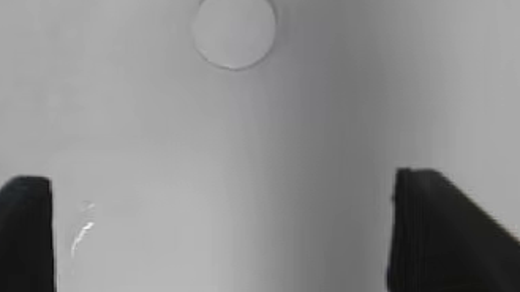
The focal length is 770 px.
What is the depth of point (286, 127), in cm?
35.8
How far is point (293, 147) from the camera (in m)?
0.357
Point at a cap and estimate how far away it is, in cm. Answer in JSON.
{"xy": [237, 27], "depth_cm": 36.0}
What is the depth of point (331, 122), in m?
0.357
